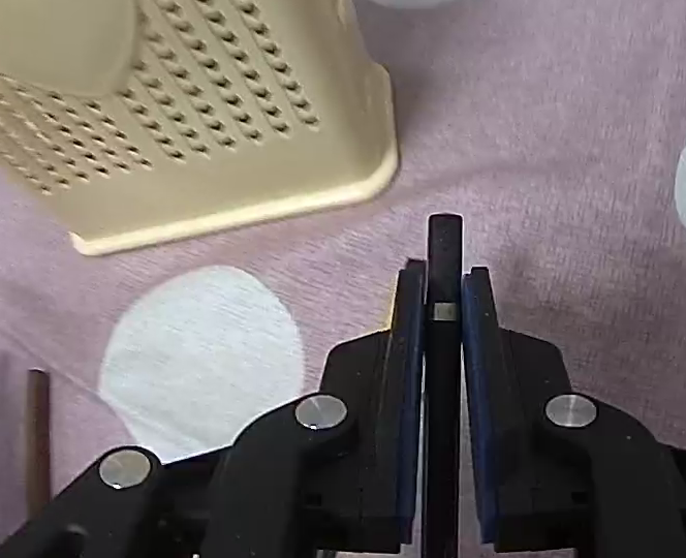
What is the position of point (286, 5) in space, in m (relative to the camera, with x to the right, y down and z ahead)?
(-0.015, -0.063, 0.140)

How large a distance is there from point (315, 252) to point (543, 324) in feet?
0.24

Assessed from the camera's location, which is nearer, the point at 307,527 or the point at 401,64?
the point at 307,527

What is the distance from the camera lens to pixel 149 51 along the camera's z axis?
150mm

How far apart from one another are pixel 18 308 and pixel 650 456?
0.24 metres

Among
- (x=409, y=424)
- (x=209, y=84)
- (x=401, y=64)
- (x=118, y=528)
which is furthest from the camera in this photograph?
(x=401, y=64)

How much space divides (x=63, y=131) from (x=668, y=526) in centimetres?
18.3

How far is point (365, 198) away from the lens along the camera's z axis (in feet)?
0.67

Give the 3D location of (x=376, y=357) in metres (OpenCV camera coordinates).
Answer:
(0.005, 0.012, 0.101)

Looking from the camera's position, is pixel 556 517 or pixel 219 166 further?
pixel 219 166

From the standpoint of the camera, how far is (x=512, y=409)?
83 mm

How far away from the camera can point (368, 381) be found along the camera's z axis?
0.09 metres

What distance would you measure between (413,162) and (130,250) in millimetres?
110

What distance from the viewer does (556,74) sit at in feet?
0.66

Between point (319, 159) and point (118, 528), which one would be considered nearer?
point (118, 528)

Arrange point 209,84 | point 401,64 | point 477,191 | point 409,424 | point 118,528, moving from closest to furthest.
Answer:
point 118,528, point 409,424, point 209,84, point 477,191, point 401,64

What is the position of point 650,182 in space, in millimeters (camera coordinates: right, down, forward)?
(91, -26, 171)

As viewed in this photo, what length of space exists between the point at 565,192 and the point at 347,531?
13.9cm

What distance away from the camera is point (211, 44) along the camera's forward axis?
0.490 feet

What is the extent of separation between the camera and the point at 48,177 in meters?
0.20

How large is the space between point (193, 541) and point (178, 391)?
124 mm

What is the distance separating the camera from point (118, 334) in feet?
0.70

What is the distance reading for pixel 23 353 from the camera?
225mm
